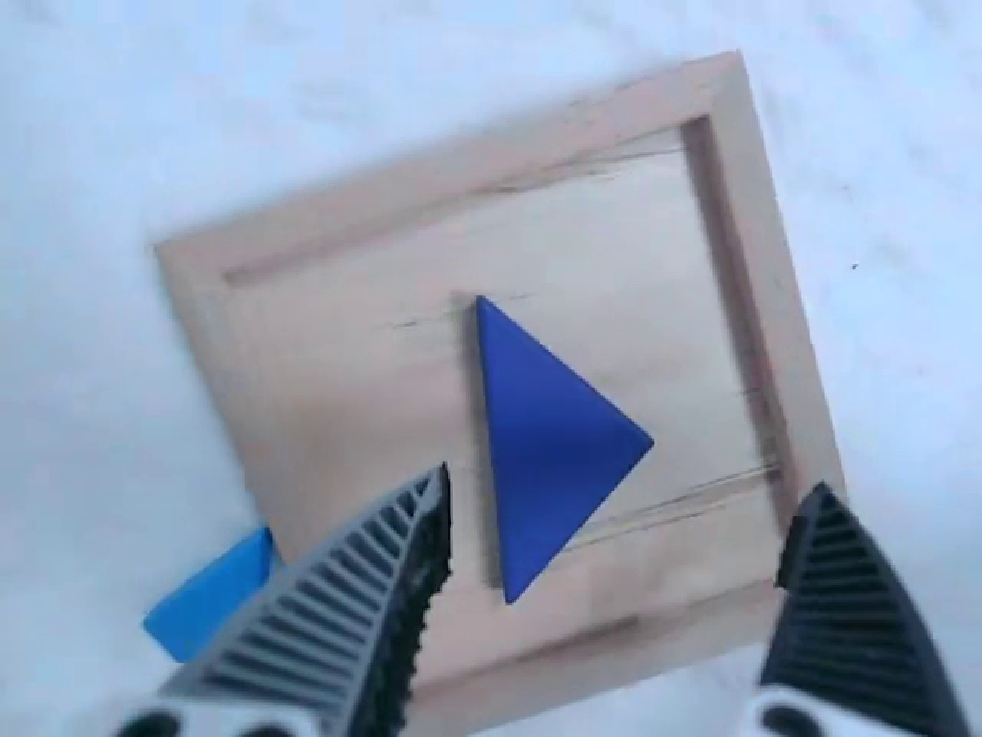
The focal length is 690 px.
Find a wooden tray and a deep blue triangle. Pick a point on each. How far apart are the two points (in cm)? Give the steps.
Wooden tray: at (616, 218), depth ≈ 14.2 cm
Deep blue triangle: at (563, 446), depth ≈ 14.4 cm
Gap across the image ≈ 4.8 cm
Depth gap = 14.4 − 14.2 = 0.2 cm
Straight-line distance = √(gap across the image² + depth gap²) = √(4.8² + 0.2²) = 4.8 cm
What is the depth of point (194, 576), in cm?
15.0
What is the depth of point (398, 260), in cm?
14.1
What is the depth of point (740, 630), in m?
0.153
